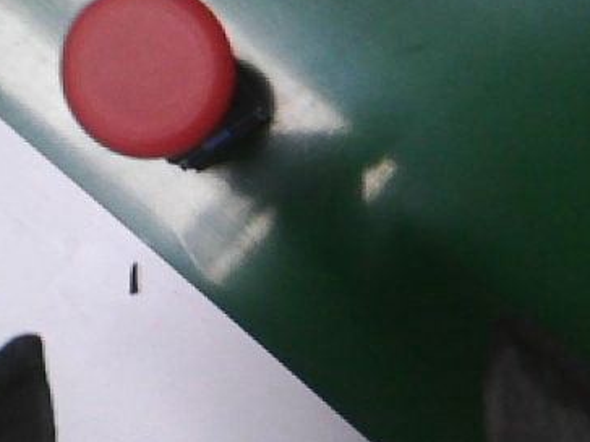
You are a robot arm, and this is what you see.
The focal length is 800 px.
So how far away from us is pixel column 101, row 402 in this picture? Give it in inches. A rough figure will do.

approximately 13 inches

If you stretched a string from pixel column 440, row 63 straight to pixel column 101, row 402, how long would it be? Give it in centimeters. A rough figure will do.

approximately 19 centimeters

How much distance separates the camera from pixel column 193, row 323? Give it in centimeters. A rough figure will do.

approximately 32 centimeters

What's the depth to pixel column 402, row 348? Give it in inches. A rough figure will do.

approximately 10 inches

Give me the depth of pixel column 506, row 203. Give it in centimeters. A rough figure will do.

approximately 24 centimeters

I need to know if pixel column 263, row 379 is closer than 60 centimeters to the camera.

yes

